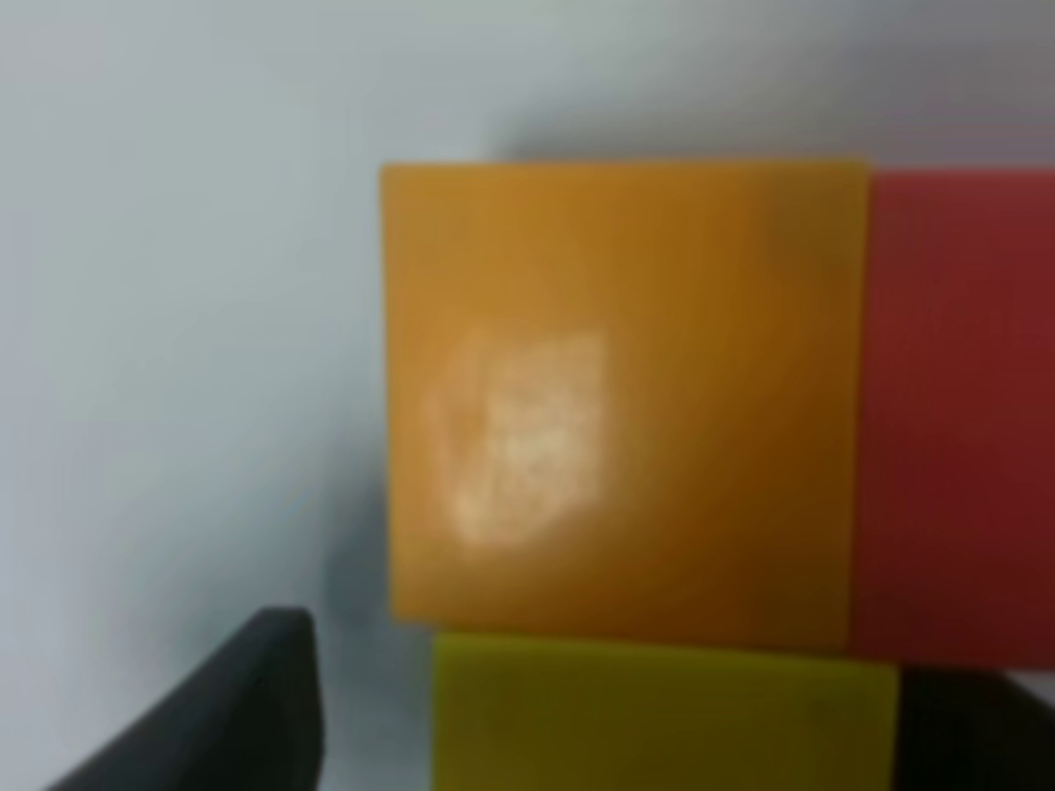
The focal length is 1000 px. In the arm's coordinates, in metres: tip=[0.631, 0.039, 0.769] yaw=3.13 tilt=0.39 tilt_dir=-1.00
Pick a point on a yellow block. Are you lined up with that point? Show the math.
Yellow block: at (661, 719)
Where the gripper would land: (551, 646)
Gap right in the picture: about 0.014 m
Gap up in the picture: about 0.001 m
Picture right, in the arm's axes = (cos(yaw), sin(yaw)) = (cos(3.13), sin(3.13)) = (-1.000, 0.012)
Picture up, in the arm's axes = (-sin(yaw), cos(yaw)) = (-0.012, -1.000)
Move = gap right * picture right + gap up * picture up = 0.014 * (-1.000, 0.012) + 0.001 * (-0.012, -1.000) = (-0.014, -0.001) m
Goal = tip + move = (0.631, 0.039) + (-0.014, -0.001) = (0.617, 0.038) m
Distance to move = sqrt((-0.014)^2 + (-0.001)^2) = 0.014 m
Lined up (within 0.02 m)? 0.014 < 0.02, so yes
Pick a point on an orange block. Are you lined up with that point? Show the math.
Orange block: at (627, 397)
Where the gripper would land: (551, 646)
Gap right in the picture: about 0.011 m
Gap up in the picture: about 0.032 m
Picture right, in the arm's axes = (cos(yaw), sin(yaw)) = (cos(3.13), sin(3.13)) = (-1.000, 0.012)
Picture up, in the arm's axes = (-sin(yaw), cos(yaw)) = (-0.012, -1.000)
Move = gap right * picture right + gap up * picture up = 0.011 * (-1.000, 0.012) + 0.032 * (-0.012, -1.000) = (-0.011, -0.032) m
Goal = tip + move = (0.631, 0.039) + (-0.011, -0.032) = (0.620, 0.007) m
Distance to move = sqrt((-0.011)^2 + (-0.032)^2) = 0.034 m
Lined up (within 0.02 m)? 0.034 >= 0.02, so no
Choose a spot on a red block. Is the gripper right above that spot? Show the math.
Red block: at (956, 414)
Where the gripper would land: (551, 646)
Gap right in the picture: about 0.040 m
Gap up in the picture: about 0.031 m
Picture right, in the arm's axes = (cos(yaw), sin(yaw)) = (cos(3.13), sin(3.13)) = (-1.000, 0.012)
Picture up, in the arm's axes = (-sin(yaw), cos(yaw)) = (-0.012, -1.000)
Move = gap right * picture right + gap up * picture up = 0.040 * (-1.000, 0.012) + 0.031 * (-0.012, -1.000) = (-0.040, -0.031) m
Goal = tip + move = (0.631, 0.039) + (-0.040, -0.031) = (0.591, 0.008) m
Distance to move = sqrt((-0.040)^2 + (-0.031)^2) = 0.051 m
Lined up (within 0.02 m)? 0.051 >= 0.02, so no
